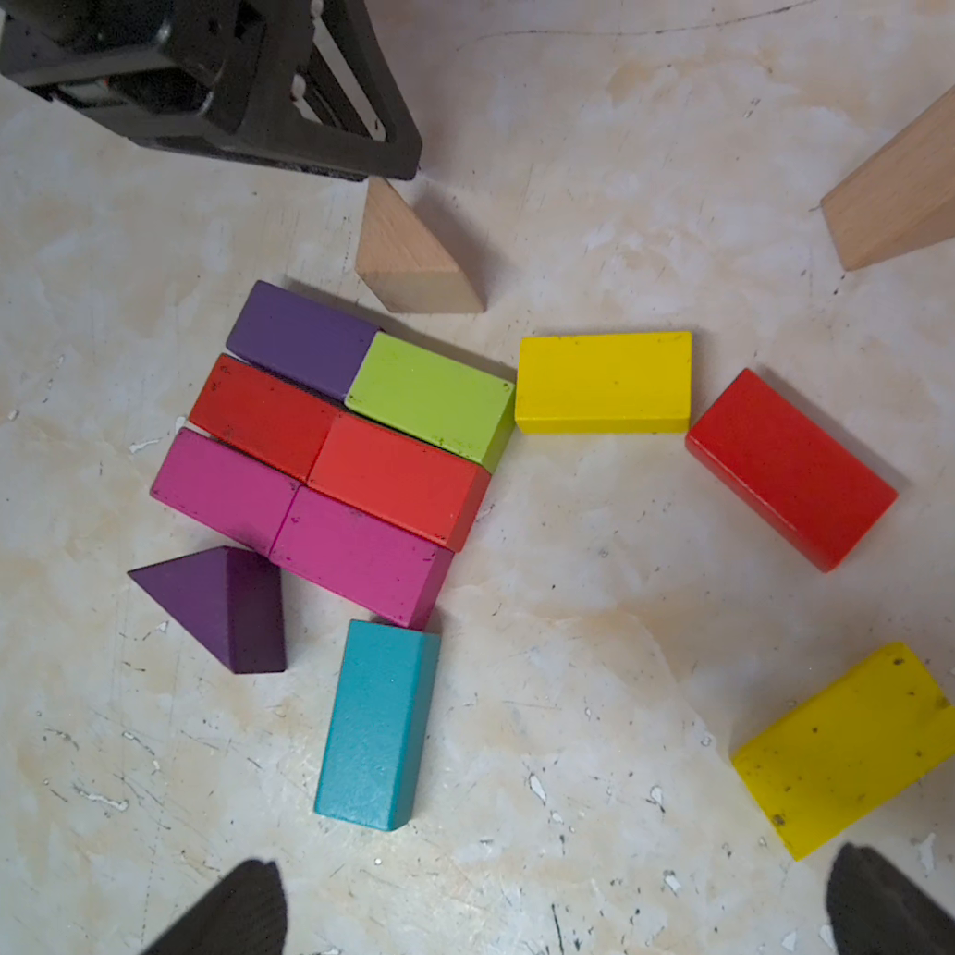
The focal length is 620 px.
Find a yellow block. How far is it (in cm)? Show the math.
Location: (856, 745)
Edges: (763, 810), (939, 686)
Apparent span = √((939 − 763)² + (810 − 686)²) = 215 px
Real span ≈ 6.1 cm
Distance = focal length × real span ÷ apparent span = 620 × 6.1 ÷ 215 = 17.6 cm
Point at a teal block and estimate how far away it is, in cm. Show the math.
Location: (387, 660)
Edges: (332, 718), (423, 734)
Apparent span = √((423 − 332)² + (734 − 718)²) = 92 px
Real span ≈ 3.2 cm
Distance = focal length × real span ÷ apparent span = 620 × 3.2 ÷ 92 = 21.6 cm
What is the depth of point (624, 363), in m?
0.215
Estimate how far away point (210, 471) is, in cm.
24.1
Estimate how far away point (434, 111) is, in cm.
26.9
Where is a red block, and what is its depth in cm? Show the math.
Location: (782, 464)
Edges: (715, 402), (864, 536)
Apparent span = √((864 − 715)² + (536 − 402)²) = 200 px
Real span ≈ 6.0 cm
Distance = focal length × real span ÷ apparent span = 620 × 6.0 ÷ 200 = 18.6 cm
